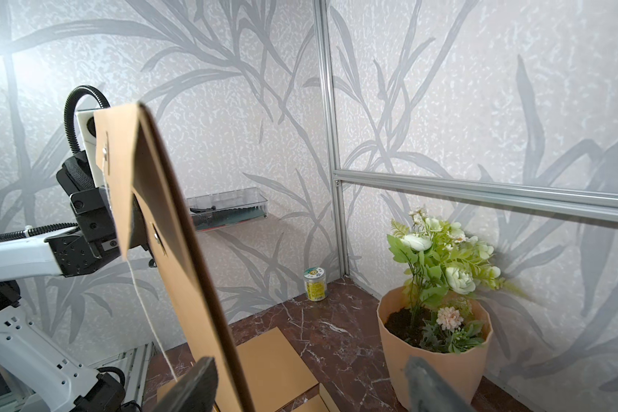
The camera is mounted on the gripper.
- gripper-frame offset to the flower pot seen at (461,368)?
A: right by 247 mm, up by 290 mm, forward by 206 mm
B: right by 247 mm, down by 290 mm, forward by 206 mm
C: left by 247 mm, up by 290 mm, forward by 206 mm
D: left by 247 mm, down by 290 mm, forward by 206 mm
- B: right by 247 mm, down by 290 mm, forward by 206 mm
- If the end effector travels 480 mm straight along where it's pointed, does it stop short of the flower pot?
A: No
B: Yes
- A: No
